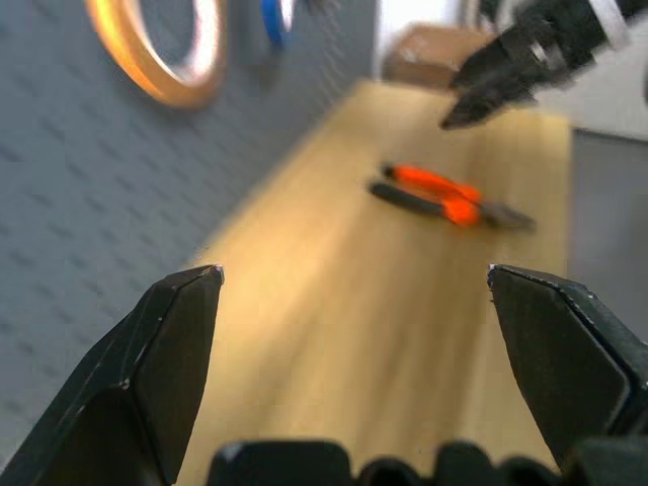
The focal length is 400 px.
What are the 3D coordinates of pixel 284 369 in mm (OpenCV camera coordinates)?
(-30, 92, 296)

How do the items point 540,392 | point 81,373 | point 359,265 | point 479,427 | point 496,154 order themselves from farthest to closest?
point 496,154
point 359,265
point 479,427
point 540,392
point 81,373

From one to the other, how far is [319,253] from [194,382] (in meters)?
0.29

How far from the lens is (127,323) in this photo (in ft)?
0.23

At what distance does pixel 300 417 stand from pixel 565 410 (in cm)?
22.5

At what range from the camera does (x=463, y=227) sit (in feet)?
1.29

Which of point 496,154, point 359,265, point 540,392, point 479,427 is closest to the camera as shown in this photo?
point 540,392

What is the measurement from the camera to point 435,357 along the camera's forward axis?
30.1 cm

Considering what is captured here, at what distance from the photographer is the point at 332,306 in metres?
0.34

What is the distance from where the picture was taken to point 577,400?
70 millimetres

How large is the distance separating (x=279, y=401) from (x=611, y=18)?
1.092 feet

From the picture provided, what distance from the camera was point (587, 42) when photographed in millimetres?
264

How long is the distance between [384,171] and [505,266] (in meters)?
0.35

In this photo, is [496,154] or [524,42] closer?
[524,42]

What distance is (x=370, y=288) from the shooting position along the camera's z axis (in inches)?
13.71

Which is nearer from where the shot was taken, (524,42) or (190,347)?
(190,347)

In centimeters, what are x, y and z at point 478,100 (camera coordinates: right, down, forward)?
(12.9, -12.0, 33.1)

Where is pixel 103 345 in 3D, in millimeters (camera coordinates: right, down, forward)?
(-37, 17, 66)

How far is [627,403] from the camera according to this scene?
0.200 feet

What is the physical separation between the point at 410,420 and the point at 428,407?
0.64 inches

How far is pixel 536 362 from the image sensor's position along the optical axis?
0.273 feet

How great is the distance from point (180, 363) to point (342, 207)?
352mm

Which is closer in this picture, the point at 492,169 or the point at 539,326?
the point at 539,326
